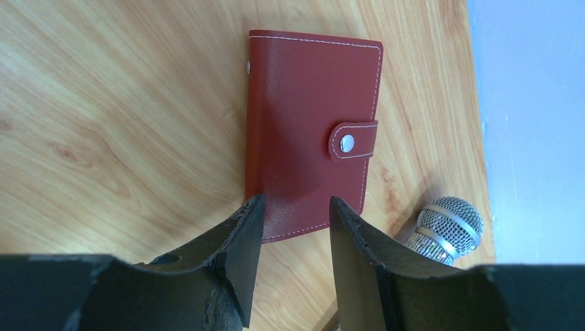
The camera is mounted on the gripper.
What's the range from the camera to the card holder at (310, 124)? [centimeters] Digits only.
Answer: 14.8
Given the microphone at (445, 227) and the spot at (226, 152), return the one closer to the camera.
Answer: spot at (226, 152)
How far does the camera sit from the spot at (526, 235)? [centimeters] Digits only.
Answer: 36.8
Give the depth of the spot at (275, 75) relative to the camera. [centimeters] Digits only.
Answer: 13.1
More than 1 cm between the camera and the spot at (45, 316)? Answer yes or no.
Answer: yes
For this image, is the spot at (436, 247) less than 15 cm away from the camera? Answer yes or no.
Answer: no
